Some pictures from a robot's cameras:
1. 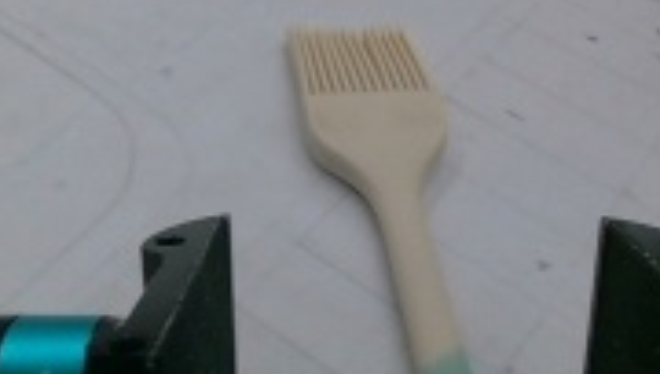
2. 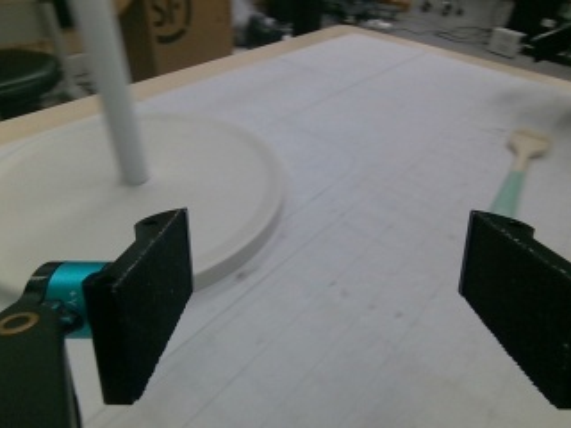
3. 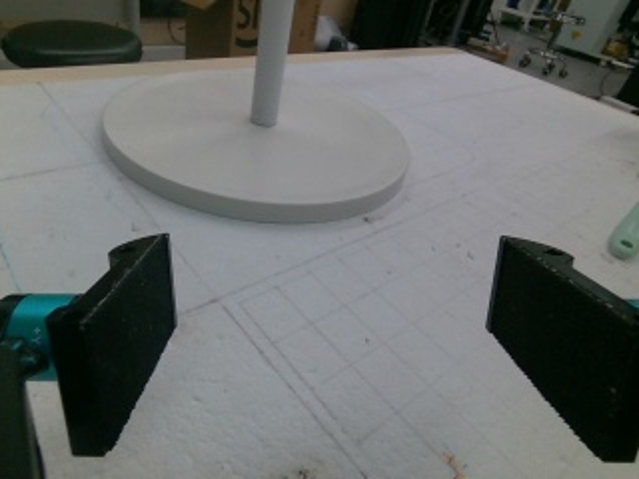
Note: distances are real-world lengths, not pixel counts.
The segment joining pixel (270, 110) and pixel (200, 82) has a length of nine centimetres.
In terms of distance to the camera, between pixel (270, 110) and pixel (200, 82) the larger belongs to pixel (200, 82).
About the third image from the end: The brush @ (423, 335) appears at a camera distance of fifteen centimetres.
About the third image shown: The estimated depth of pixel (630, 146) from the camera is forty-seven centimetres.
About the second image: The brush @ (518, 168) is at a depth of thirty-three centimetres.
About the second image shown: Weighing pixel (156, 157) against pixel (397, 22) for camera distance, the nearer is pixel (156, 157).
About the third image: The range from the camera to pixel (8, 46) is ninety-two centimetres.
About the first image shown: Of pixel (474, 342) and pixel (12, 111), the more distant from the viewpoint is pixel (12, 111).
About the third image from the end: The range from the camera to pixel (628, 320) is nine centimetres.
